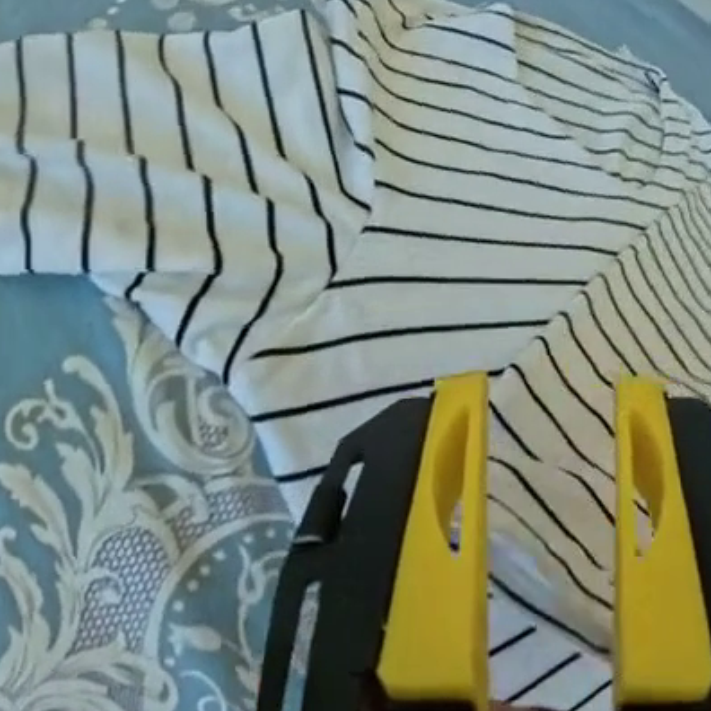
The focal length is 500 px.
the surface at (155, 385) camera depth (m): 0.212
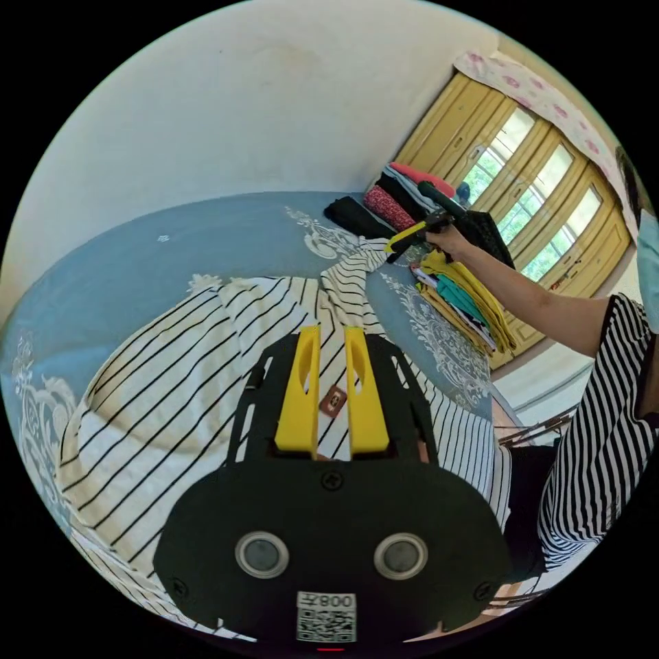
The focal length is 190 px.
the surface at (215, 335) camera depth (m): 0.248
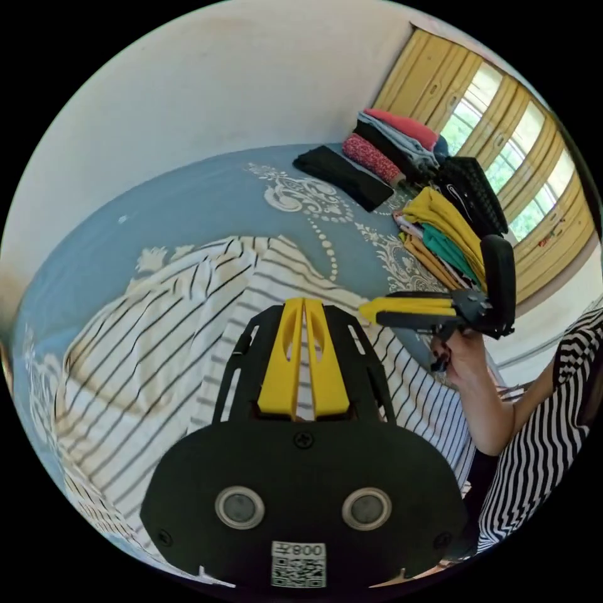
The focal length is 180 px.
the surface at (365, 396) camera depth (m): 0.065
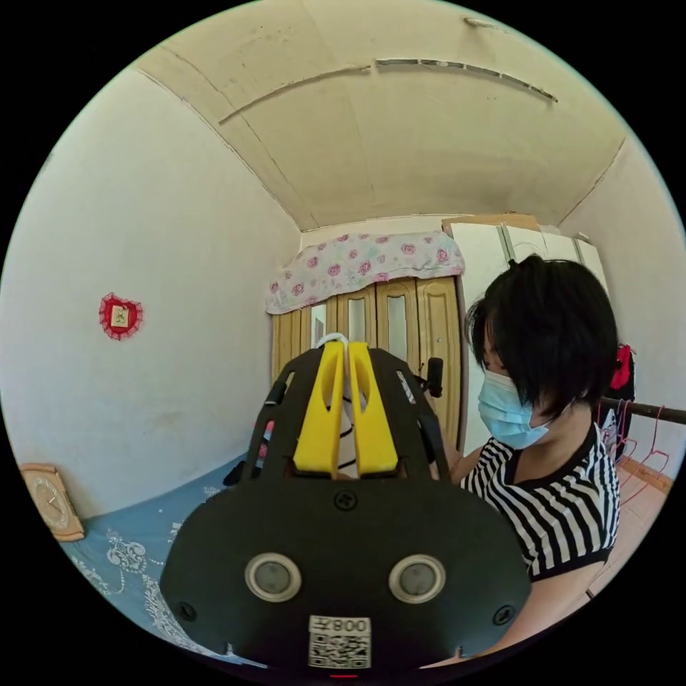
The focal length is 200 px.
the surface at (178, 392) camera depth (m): 1.174
